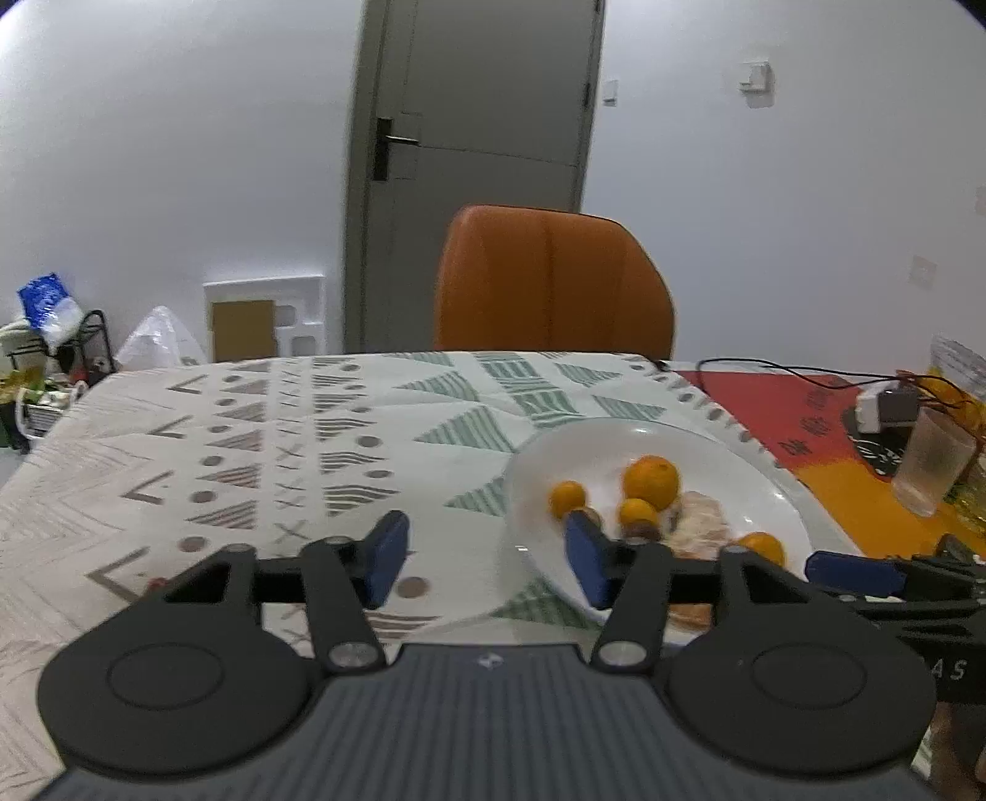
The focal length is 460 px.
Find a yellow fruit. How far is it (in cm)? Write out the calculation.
Location: (566, 496)
Endpoints: (549, 507), (583, 487)
Apparent size = sqrt((583 - 549)^2 + (507 - 487)^2) = 39 px
True size ≈ 2.4 cm
Distance from the camera = focal length * true size / apparent size = 460 * 2.4 / 39 = 28.3 cm
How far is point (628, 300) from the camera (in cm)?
81.3
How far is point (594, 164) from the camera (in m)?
1.521
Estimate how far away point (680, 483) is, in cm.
29.2
